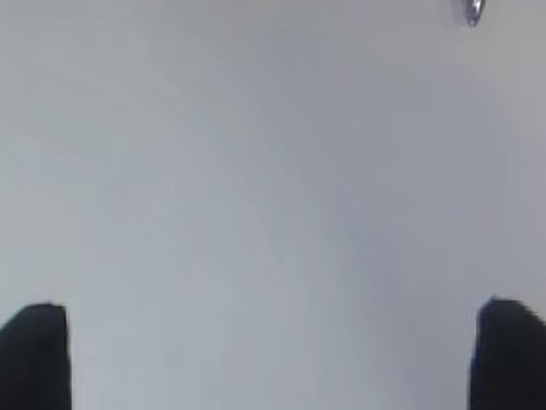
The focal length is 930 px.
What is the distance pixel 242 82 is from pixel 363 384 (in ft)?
0.403

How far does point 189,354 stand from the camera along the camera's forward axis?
35.5 cm

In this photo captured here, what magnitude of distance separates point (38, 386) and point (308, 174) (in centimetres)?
25.6

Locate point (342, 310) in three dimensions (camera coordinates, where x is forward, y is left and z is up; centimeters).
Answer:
(35.7, -2.6, -4.0)

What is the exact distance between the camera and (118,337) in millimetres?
354

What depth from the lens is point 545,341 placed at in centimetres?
10.7

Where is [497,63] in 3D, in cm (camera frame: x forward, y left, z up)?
(35.9, -8.7, 5.5)

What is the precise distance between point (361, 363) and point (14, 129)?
0.159 meters

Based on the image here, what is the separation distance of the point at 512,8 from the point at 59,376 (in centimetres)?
28.9

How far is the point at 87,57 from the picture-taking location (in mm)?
354

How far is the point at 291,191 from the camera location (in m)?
0.356

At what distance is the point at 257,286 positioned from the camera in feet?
1.167

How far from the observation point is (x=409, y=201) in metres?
0.358

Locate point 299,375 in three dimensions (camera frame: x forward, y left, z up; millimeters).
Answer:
(356, -10, -63)

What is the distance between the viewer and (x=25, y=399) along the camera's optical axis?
100 mm

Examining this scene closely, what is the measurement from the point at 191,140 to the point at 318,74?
55 millimetres

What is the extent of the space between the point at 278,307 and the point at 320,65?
0.094 metres

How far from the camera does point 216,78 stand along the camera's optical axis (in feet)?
1.165
